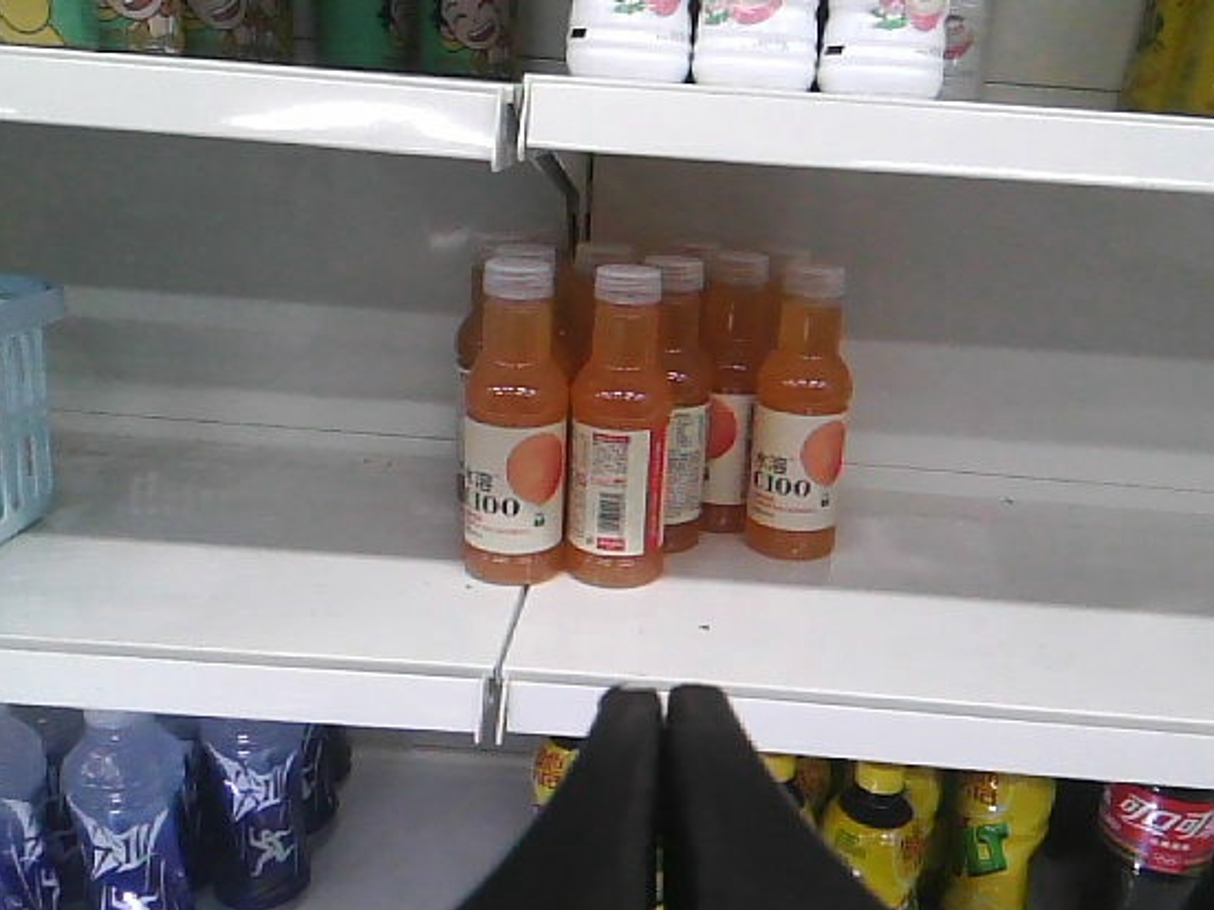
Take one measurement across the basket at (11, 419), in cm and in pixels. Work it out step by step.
Actual size ≈ 16.5 cm
Edge pixels: (11, 276), (11, 536)
Size in pixels = 536 − 276 = 260 px
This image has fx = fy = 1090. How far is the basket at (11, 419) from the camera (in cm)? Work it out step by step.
Distance = focal length × actual size ÷ size in pixels = 1090 × 16.5 ÷ 260 = 69.2 cm
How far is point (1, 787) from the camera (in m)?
0.68
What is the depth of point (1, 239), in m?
0.85
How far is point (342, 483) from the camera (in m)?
0.82
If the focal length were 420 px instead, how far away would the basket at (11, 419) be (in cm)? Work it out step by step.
Distance = focal length × actual size ÷ size in pixels = 420 × 16.5 ÷ 260 = 26.7 cm
